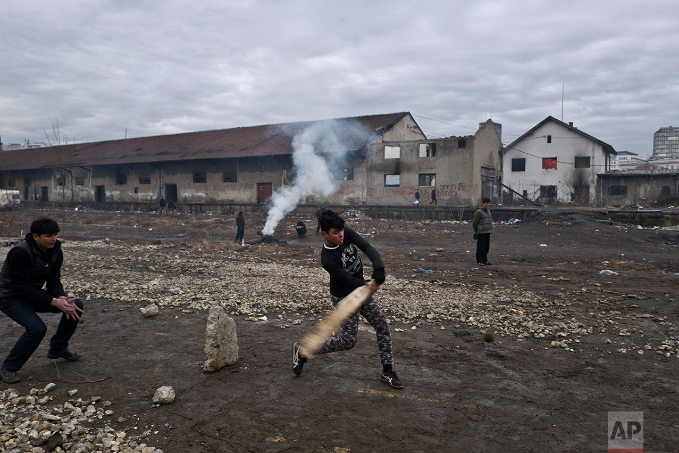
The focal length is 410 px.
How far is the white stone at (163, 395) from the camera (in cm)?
348.0
